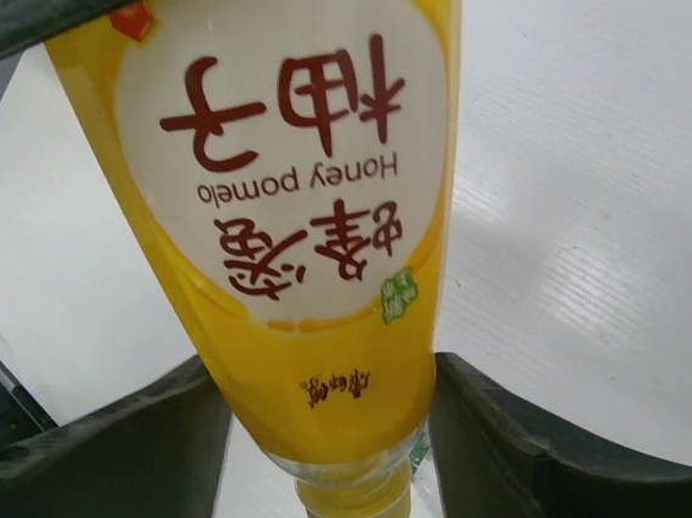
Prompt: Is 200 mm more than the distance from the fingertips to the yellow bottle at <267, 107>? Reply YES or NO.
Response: YES

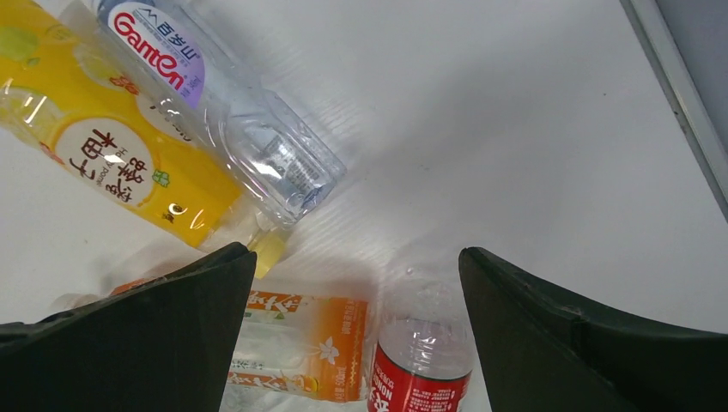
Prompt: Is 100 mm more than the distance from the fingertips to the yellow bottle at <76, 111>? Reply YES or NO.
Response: NO

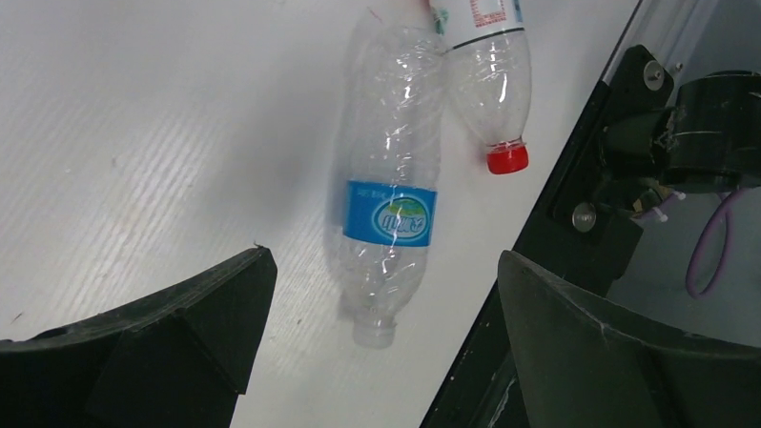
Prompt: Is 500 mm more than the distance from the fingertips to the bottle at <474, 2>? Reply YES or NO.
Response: YES

